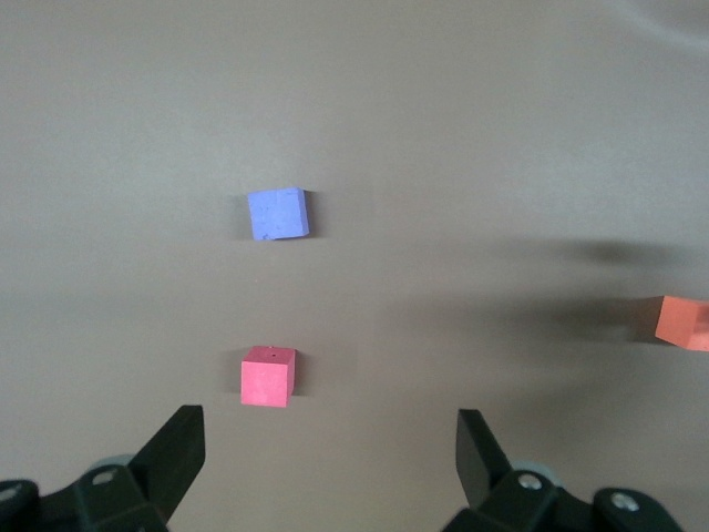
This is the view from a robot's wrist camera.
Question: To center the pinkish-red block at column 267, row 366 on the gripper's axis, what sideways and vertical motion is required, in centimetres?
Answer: left: 10.6 centimeters / down: 9.4 centimeters

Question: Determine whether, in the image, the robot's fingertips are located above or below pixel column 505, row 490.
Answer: above

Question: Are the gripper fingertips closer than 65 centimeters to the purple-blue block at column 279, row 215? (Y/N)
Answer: Y

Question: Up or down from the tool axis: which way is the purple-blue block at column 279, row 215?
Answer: up

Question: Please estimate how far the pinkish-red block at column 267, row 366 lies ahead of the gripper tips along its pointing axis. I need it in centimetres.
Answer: 37.9 centimeters

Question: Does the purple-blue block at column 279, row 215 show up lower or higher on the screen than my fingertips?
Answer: higher

